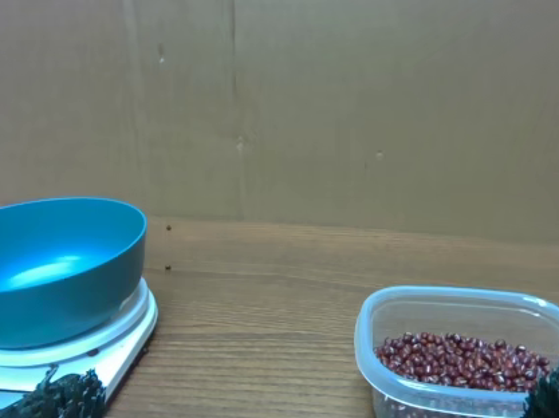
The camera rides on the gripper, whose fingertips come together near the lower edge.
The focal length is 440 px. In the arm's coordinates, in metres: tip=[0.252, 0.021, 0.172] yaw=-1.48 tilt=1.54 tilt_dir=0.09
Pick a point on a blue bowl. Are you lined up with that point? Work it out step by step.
Blue bowl: at (19, 248)
Spot straight below the gripper: below the image
Gap right in the image ~ -0.276 m
Gap up in the image ~ 0.282 m
Image right, in the arm's axes = (cos(yaw), sin(yaw)) = (cos(-1.48), sin(-1.48)) = (0.091, -0.996)
Image up, in the arm's axes = (-sin(yaw), cos(yaw)) = (0.996, 0.091)
Move = gap right * image right + gap up * image up = -0.276 * (0.091, -0.996) + 0.282 * (0.996, 0.091) = (0.256, 0.301) m
Target = tip + move = (0.252, 0.021) + (0.256, 0.301) = (0.508, 0.322) m
Length of the move = sqrt(0.256**2 + 0.301**2) = 0.395 m
Lined up (within 0.02 m)? 0.395 >= 0.02, so no
